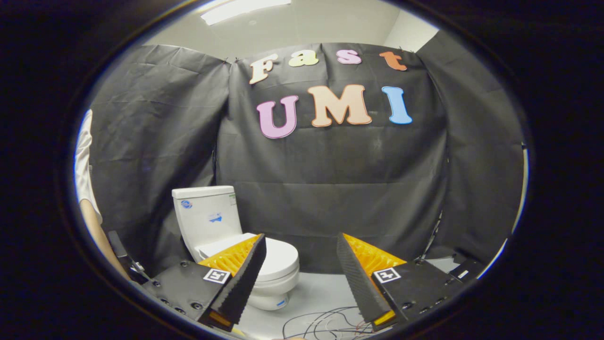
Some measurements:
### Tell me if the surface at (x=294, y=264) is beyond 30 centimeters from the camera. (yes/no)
Yes.

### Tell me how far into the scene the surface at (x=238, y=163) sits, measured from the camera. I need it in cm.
About 97.2 centimeters.

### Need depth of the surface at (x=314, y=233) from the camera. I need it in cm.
88.2 centimeters or so.

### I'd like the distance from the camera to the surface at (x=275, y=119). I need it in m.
The camera is 0.898 meters from the surface at (x=275, y=119).

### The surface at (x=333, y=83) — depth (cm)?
About 76.1 centimeters.

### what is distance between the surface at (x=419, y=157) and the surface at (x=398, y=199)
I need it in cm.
I'd say 30.7 centimeters.

